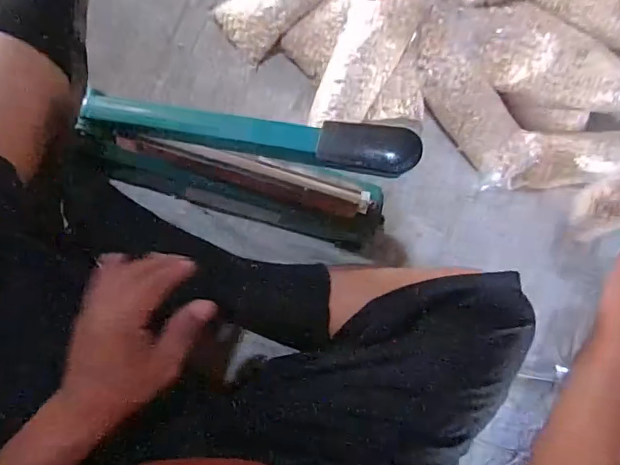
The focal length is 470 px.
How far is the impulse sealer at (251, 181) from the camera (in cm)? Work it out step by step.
Edge pixels: (77, 121), (420, 161)
Actual span ≈ 44.0 cm
Apparent span = √((420 − 77)² + (161 − 121)²) = 345 px
Depth = focal length × actual span ÷ apparent span = 470 × 44.0 ÷ 345 = 59.9 cm
